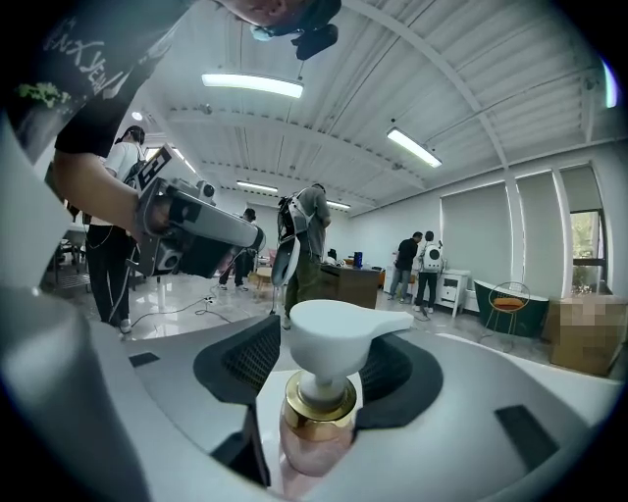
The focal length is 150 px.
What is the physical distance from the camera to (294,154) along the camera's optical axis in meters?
2.936

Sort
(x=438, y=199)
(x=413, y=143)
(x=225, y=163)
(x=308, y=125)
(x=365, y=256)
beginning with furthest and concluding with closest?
(x=365, y=256), (x=225, y=163), (x=438, y=199), (x=308, y=125), (x=413, y=143)

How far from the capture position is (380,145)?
2293 millimetres

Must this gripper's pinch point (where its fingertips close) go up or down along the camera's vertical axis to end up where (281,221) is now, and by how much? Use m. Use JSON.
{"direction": "up", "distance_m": 0.342}

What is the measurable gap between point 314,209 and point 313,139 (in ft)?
5.531

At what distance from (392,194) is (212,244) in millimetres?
4979

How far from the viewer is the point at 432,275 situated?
231.2 centimetres

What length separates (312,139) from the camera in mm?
2181

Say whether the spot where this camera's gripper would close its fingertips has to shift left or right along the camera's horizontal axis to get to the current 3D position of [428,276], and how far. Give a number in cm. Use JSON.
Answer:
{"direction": "right", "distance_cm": 210.5}

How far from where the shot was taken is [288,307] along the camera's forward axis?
5.138 ft

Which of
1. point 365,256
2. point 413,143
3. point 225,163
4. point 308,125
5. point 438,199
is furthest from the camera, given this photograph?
point 365,256

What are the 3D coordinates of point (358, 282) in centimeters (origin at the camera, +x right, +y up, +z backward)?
(40.5, -32.6, -134.9)

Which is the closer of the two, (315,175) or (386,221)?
(315,175)

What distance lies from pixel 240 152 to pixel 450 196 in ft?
16.539

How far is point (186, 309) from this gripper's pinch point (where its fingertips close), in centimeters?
217.4

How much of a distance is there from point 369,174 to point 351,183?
28.64 inches

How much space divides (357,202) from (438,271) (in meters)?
3.293

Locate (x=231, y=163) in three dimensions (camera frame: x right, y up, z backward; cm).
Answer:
(-228.1, 230.0, -336.4)

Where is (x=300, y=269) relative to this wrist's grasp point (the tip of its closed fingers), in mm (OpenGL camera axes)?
(-131, -139, -1248)

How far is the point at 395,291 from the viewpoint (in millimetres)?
3248

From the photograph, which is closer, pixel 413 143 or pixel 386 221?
pixel 413 143

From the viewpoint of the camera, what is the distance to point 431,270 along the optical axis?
7.435 ft

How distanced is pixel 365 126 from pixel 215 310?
3.471 metres

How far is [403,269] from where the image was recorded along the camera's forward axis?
9.600 feet

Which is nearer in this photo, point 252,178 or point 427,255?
point 427,255

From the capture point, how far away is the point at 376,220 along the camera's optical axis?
5.015 meters

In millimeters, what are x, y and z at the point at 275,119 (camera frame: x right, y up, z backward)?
(-667, 2137, -1945)
